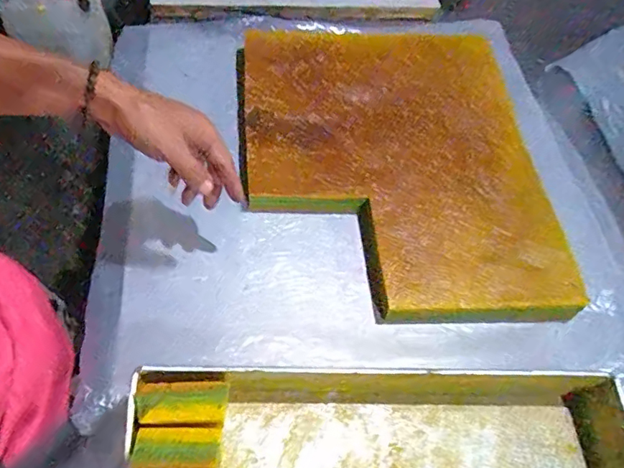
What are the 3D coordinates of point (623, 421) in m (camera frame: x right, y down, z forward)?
(0.284, 0.174, 0.503)

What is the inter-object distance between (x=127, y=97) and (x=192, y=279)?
21.7 centimetres

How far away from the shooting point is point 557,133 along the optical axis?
2.866 feet

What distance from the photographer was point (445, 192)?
663mm

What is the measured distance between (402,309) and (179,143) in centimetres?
29.4

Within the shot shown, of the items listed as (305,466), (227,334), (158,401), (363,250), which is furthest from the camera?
(363,250)

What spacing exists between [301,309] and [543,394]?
260 mm

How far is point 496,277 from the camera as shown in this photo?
0.601 m

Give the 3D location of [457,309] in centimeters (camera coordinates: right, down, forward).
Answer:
(15.4, 8.2, 57.5)

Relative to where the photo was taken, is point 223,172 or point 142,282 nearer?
point 223,172

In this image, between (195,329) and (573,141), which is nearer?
(195,329)

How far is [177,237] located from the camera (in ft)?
1.950

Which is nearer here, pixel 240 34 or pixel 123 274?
pixel 123 274

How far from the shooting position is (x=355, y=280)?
23.67 inches

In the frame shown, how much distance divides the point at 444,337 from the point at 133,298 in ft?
1.136

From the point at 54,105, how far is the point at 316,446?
392mm

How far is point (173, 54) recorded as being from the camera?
834 millimetres

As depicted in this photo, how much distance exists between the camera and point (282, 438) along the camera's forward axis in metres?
0.488

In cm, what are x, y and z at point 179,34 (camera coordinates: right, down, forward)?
(-21.2, -31.7, 82.0)

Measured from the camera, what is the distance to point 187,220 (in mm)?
607

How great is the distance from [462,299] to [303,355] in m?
0.183

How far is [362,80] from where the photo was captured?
2.492 ft

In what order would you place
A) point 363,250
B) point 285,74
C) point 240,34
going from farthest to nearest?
1. point 240,34
2. point 285,74
3. point 363,250
